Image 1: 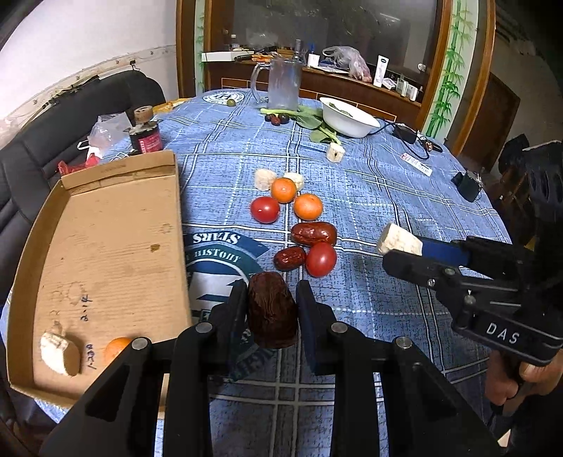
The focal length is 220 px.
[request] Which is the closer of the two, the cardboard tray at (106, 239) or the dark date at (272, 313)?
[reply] Checking the cardboard tray at (106, 239) against the dark date at (272, 313), the one with less depth is the dark date.
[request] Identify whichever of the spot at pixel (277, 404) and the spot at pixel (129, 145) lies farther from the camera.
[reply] Comparing the spot at pixel (277, 404) with the spot at pixel (129, 145), the object at greater depth is the spot at pixel (129, 145).
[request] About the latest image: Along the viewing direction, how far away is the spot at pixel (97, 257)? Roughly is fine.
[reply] The depth at the spot at pixel (97, 257) is 0.18 meters.
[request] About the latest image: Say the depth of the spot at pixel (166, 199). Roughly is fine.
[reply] The z-distance from the camera to the spot at pixel (166, 199) is 0.25 meters.
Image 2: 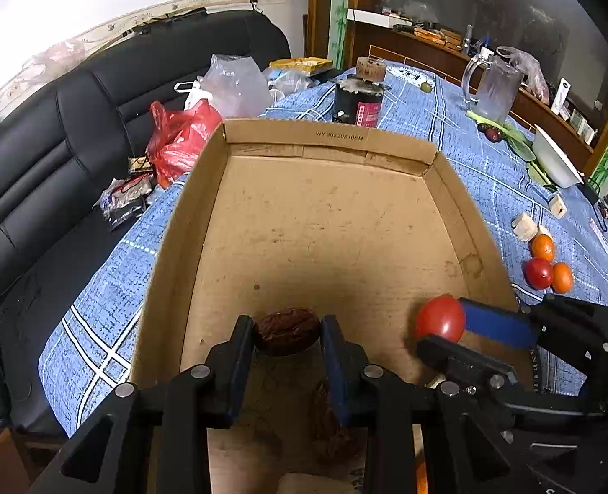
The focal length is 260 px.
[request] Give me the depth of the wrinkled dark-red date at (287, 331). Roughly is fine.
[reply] From the viewpoint of this photo, the wrinkled dark-red date at (287, 331) is 0.11 meters away.
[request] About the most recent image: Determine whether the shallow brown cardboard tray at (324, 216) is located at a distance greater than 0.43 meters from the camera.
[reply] no
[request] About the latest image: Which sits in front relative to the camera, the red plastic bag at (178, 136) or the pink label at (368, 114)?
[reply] Depth-wise, of the red plastic bag at (178, 136) and the pink label at (368, 114), the nearer is the pink label.
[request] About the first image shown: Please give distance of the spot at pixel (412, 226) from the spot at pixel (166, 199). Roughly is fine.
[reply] The estimated distance from the spot at pixel (166, 199) to the spot at pixel (412, 226) is 0.33 meters.
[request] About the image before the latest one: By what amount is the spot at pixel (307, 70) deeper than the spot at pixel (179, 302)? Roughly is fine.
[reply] Behind the spot at pixel (179, 302), at a greater camera distance, sits the spot at pixel (307, 70), by 0.63 meters.
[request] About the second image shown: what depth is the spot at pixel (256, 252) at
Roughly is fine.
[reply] Measured from the camera, the spot at pixel (256, 252) is 0.16 meters away.
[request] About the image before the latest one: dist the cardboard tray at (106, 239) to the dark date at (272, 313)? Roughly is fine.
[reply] The Euclidean distance from the cardboard tray at (106, 239) to the dark date at (272, 313) measures 0.21 meters.
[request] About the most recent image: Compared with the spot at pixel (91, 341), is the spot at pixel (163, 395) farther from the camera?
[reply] no
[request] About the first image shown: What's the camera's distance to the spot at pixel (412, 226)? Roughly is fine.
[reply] Measured from the camera, the spot at pixel (412, 226) is 0.25 meters away.
